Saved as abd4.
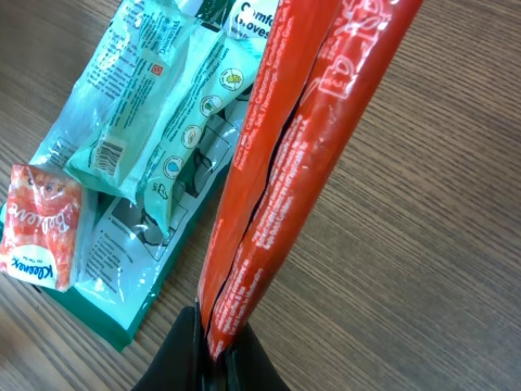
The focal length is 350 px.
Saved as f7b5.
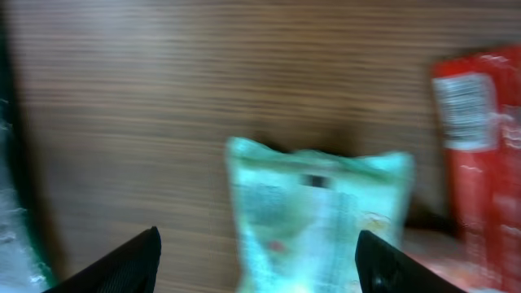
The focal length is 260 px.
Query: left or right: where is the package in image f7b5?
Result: right
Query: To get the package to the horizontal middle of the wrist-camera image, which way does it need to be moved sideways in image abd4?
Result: right
